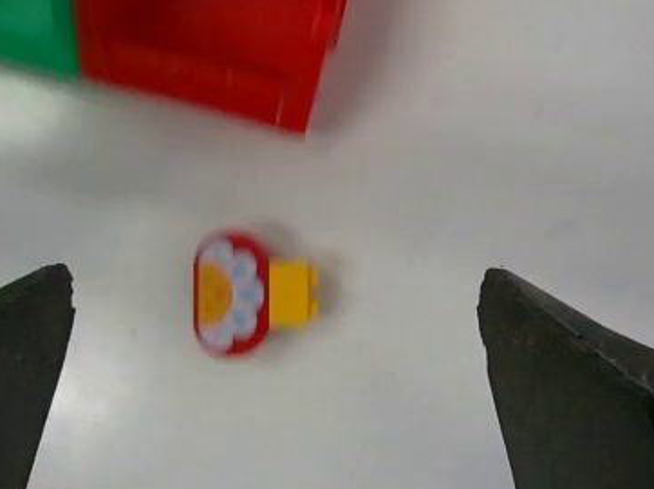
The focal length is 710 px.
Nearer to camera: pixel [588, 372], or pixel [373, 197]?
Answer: pixel [588, 372]
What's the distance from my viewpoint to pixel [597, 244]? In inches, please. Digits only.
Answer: 15.5
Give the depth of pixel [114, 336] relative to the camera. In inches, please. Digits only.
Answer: 15.4
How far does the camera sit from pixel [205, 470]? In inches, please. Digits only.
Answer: 15.4
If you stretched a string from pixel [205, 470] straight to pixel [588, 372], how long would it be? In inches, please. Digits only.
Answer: 13.0
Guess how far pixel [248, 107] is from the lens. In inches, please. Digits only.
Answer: 13.9
